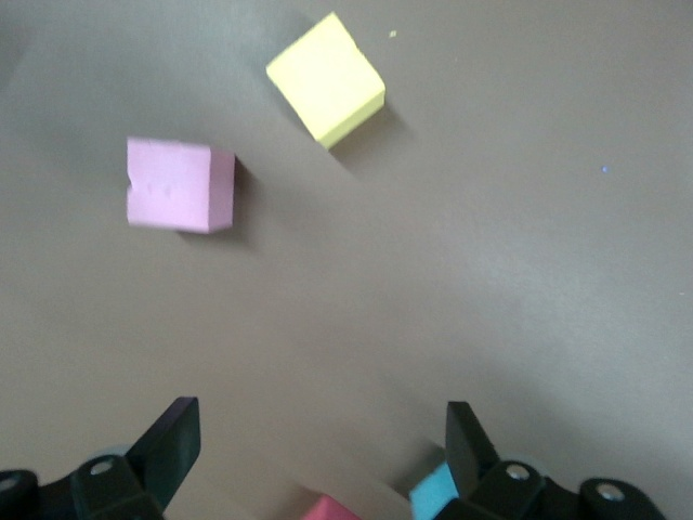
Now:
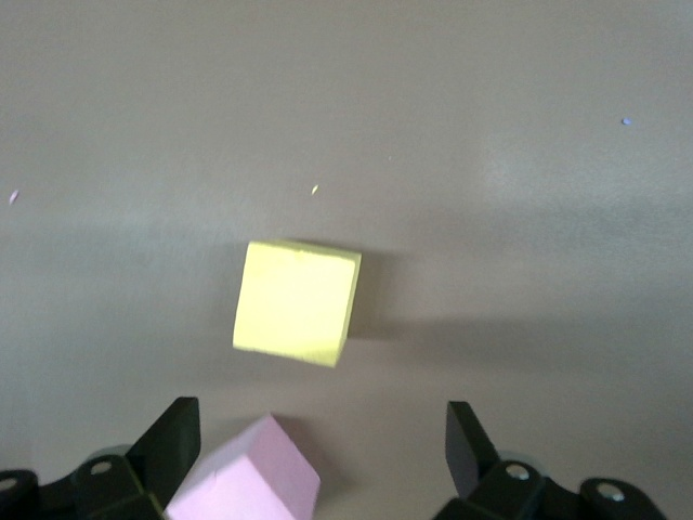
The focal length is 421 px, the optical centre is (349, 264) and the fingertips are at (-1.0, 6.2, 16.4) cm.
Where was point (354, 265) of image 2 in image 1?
[383, 89]
